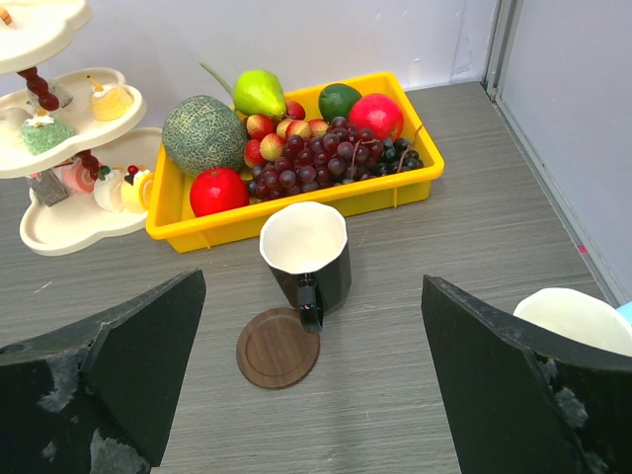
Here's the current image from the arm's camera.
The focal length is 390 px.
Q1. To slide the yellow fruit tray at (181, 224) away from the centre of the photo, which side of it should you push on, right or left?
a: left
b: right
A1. b

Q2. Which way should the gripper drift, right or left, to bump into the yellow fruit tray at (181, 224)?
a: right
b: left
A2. b

